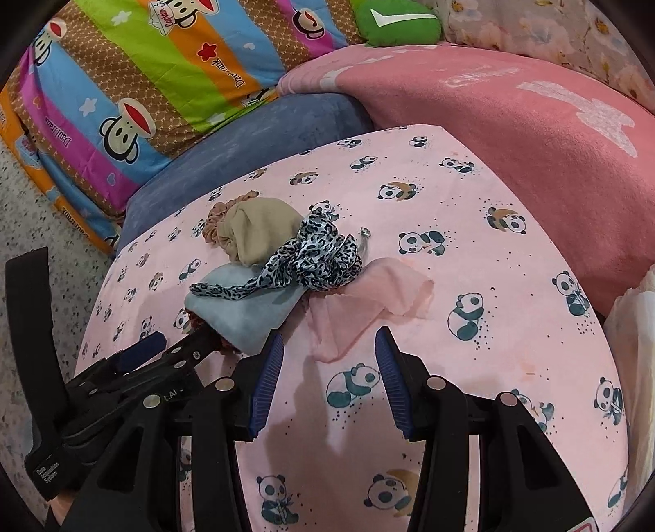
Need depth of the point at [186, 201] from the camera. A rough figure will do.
Approximately 44 centimeters
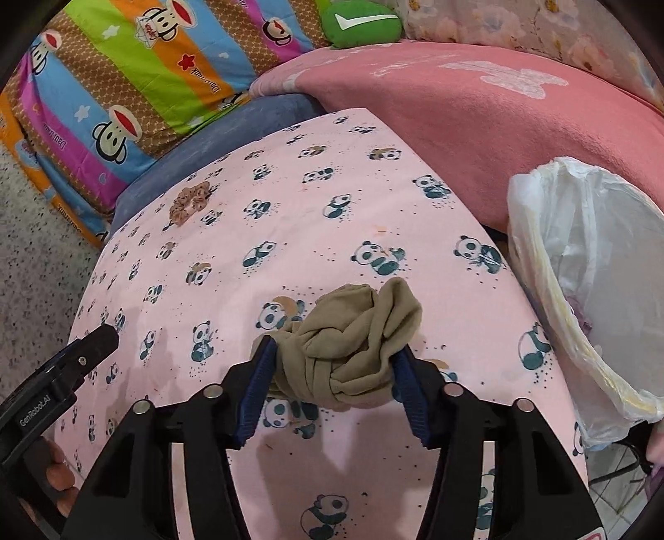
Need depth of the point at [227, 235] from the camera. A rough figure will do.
Approximately 24 centimeters
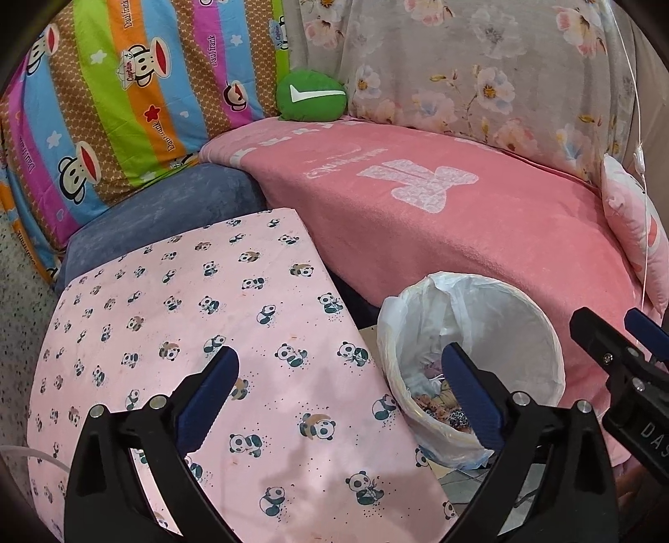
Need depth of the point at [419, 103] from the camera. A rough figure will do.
Approximately 83 centimeters
